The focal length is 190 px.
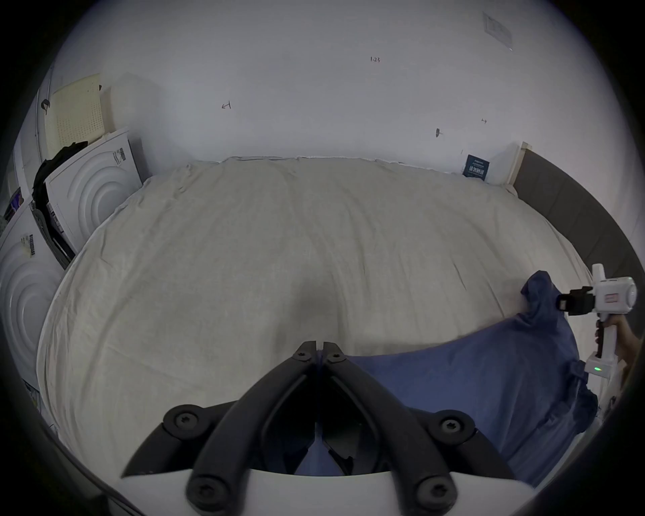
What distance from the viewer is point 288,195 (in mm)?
435

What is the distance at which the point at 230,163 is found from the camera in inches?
25.76

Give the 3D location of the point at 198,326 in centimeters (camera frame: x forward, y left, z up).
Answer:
(20.2, 15.9, -8.7)

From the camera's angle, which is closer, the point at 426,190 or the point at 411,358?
the point at 411,358

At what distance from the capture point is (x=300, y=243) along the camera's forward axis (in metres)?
0.309

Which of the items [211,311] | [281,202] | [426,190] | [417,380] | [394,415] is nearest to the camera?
[394,415]

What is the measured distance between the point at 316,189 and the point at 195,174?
0.517 meters

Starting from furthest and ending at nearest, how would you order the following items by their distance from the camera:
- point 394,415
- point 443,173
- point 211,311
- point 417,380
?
point 443,173
point 211,311
point 417,380
point 394,415

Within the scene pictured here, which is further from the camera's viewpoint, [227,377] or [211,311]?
[211,311]

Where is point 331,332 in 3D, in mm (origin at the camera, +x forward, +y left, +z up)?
(209, -10, -84)

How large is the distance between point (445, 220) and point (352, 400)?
45.7cm

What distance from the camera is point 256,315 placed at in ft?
0.722

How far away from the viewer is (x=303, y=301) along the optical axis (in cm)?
23.7

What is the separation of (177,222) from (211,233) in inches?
5.28

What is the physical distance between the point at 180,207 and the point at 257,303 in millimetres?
397

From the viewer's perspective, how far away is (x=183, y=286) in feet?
0.789

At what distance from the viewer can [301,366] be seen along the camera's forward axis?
80 millimetres

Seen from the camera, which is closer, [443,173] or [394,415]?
[394,415]

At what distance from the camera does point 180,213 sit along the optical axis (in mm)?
388

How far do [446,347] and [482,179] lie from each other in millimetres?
1131

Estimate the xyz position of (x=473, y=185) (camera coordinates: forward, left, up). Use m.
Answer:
(0.649, -0.682, 0.331)

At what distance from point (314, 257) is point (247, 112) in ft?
2.650

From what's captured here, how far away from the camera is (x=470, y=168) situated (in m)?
0.764
